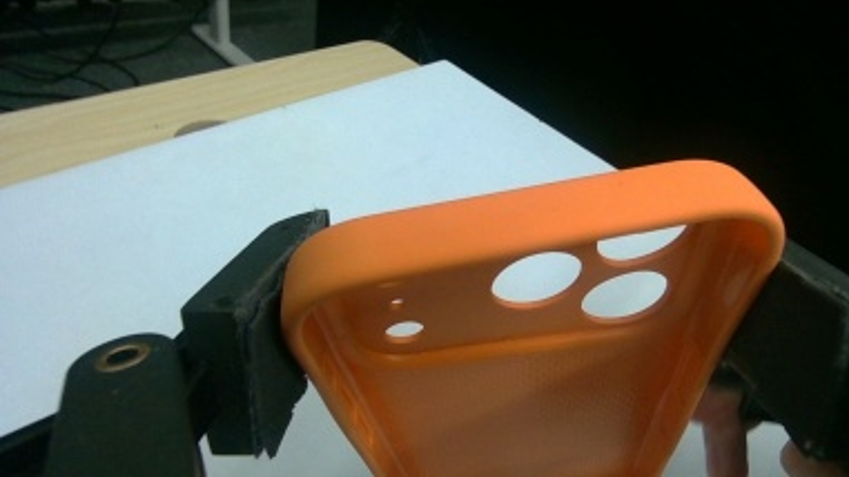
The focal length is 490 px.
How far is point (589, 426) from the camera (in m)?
0.121
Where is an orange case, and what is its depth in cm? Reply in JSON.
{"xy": [533, 386], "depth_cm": 9.8}
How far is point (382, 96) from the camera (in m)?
0.423
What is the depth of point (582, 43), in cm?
96.1
